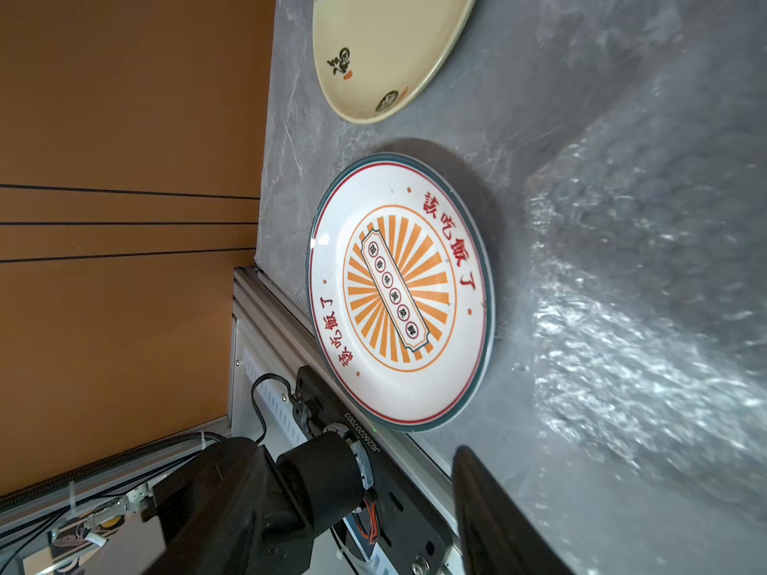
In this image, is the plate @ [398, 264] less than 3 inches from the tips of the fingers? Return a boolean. False
